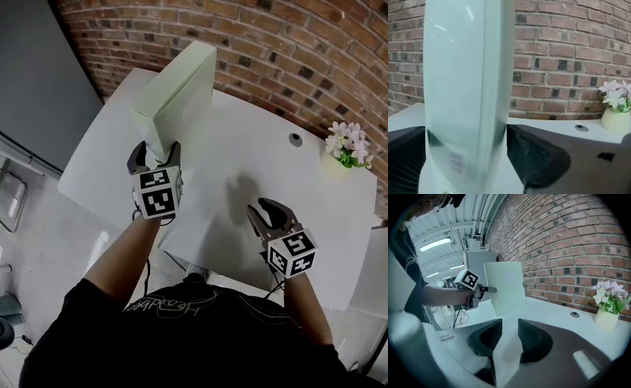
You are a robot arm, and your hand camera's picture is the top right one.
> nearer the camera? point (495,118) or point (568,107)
Point (495,118)
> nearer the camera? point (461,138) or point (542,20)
Point (461,138)
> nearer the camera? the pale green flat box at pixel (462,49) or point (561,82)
The pale green flat box at pixel (462,49)
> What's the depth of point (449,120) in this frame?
7.0 centimeters
